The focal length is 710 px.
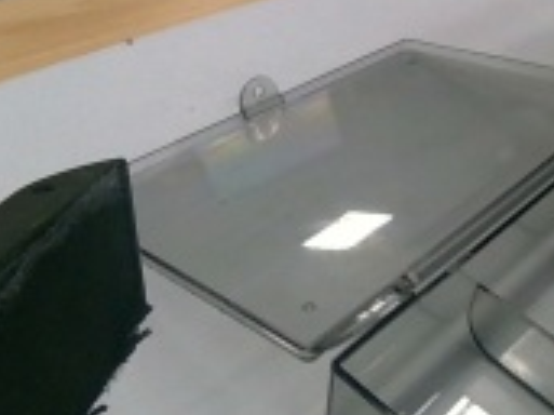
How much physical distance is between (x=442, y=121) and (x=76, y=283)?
232 mm

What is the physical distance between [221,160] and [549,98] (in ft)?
0.469

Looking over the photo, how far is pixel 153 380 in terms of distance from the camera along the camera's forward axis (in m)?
0.204

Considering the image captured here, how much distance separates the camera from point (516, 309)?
223 mm

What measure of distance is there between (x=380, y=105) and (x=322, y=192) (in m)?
0.061

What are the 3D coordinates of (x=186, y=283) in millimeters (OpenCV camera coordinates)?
(-23, 21, 201)

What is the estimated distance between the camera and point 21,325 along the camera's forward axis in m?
0.069

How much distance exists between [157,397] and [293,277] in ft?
0.184

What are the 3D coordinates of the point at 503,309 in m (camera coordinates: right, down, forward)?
(0.074, 0.034, 0.223)

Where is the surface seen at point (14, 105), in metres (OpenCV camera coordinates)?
(-0.099, -0.040, 0.292)

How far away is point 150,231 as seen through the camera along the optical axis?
0.245 m

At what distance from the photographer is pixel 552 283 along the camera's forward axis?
231 mm

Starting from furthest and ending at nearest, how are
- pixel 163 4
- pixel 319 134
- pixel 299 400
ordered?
pixel 163 4
pixel 319 134
pixel 299 400

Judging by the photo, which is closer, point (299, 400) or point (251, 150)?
point (299, 400)

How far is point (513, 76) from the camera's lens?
30.5cm

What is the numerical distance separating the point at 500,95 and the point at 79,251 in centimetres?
25.5

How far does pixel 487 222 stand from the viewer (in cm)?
18.9

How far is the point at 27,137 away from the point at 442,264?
0.170 meters

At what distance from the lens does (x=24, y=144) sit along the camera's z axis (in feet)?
0.903

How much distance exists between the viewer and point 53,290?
0.074m

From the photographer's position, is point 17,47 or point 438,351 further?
point 17,47

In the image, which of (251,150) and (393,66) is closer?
(251,150)

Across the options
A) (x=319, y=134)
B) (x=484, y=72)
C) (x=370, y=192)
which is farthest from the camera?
(x=484, y=72)
